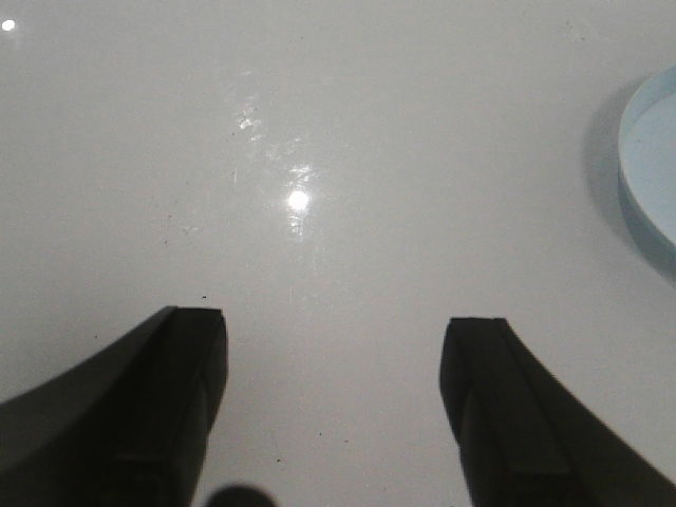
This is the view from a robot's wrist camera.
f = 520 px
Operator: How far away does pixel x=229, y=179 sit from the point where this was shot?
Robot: 15.1 inches.
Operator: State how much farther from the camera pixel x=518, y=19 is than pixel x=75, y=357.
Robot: 3.9 inches.
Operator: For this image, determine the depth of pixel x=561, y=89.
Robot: 15.6 inches.
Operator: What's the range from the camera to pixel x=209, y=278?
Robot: 13.8 inches.
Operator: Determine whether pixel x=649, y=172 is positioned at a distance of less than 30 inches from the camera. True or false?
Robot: True.
